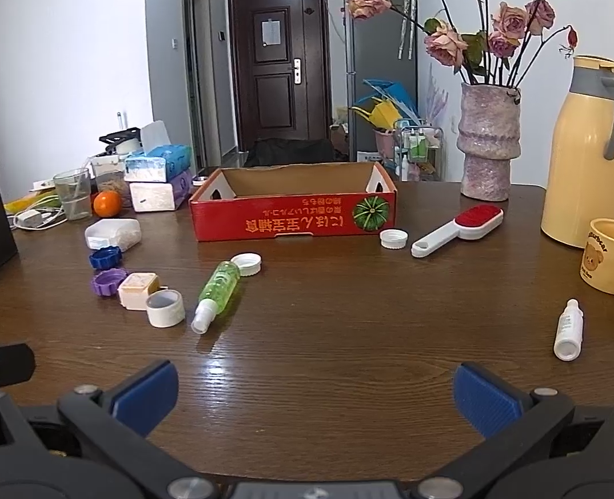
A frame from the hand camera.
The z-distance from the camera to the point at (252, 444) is 310 mm.
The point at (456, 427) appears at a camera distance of 311 mm.
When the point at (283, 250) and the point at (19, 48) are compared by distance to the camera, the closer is the point at (283, 250).
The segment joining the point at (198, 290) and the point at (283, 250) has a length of 154 mm.
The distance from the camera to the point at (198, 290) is 548 mm.
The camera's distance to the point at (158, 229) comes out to 769 mm.
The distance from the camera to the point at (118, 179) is 888 mm.
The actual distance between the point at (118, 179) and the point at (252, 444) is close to 761 mm.
